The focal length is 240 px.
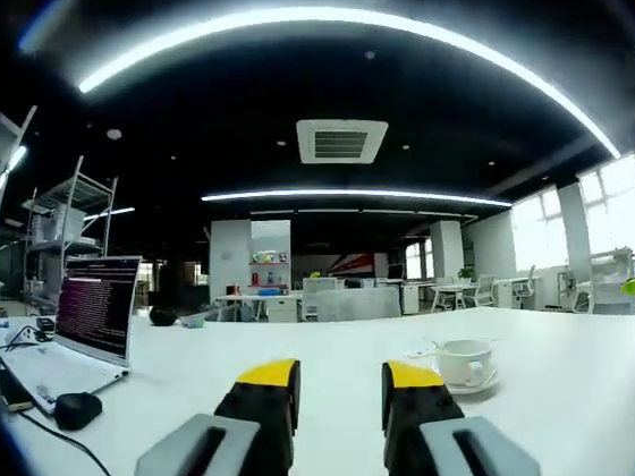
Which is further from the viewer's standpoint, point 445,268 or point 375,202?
point 445,268

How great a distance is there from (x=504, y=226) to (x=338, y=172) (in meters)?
4.577

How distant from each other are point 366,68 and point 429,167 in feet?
7.008

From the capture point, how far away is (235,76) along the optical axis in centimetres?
170.1

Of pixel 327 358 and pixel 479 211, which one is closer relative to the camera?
pixel 327 358

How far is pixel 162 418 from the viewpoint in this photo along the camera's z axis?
21.0 centimetres

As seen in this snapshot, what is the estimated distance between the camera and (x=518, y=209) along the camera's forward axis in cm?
425.2

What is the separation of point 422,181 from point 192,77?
376.3cm

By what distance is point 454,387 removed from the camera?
10.76 inches

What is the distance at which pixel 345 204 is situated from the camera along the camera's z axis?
512.8 cm

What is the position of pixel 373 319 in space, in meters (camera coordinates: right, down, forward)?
(0.288, 0.419, 1.167)

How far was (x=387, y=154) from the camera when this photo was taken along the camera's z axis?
3074mm

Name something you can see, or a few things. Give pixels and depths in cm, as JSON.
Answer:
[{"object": "smooth matt white table", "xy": [180, 397], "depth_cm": 28.9}, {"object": "glossy white ceramic cup", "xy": [465, 362], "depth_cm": 27.0}]

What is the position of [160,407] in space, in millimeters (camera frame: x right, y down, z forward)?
(-251, 251, 239)

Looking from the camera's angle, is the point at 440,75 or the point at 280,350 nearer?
the point at 280,350

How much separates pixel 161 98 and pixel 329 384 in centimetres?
267.4

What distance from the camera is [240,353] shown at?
0.588 metres

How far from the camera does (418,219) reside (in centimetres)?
581.8
